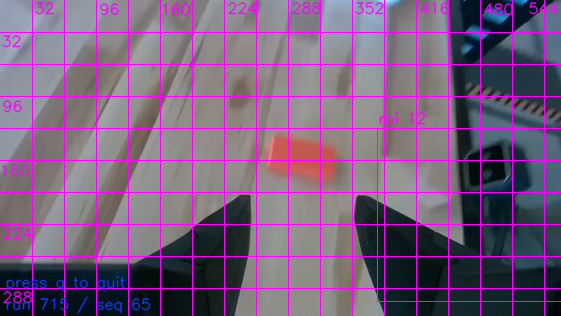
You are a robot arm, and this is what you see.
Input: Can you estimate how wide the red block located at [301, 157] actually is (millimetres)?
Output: 36 millimeters
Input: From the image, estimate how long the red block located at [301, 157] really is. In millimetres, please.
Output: 65 millimeters
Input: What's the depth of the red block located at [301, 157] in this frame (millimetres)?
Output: 258 millimeters
